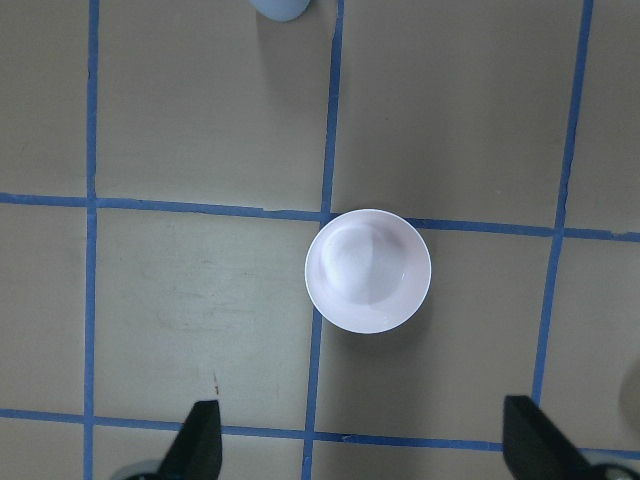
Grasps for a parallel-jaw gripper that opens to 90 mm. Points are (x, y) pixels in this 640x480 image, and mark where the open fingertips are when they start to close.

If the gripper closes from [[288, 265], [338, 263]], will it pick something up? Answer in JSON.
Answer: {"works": true}

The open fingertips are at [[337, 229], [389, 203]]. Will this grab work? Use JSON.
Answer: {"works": false, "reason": "finger_hits_object"}

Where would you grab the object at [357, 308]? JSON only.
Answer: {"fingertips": [[366, 293], [368, 341]]}

